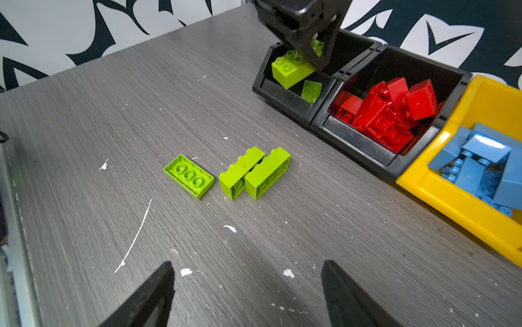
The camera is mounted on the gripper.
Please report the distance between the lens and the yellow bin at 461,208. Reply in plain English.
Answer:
Looks like 18.6 cm.
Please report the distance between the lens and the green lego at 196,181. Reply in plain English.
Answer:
Looks like 24.1 cm.
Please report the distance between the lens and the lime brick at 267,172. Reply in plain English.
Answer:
Looks like 21.9 cm.
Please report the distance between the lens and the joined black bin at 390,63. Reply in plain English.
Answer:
Looks like 29.6 cm.
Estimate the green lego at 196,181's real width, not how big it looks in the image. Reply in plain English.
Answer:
Looks like 3.2 cm.
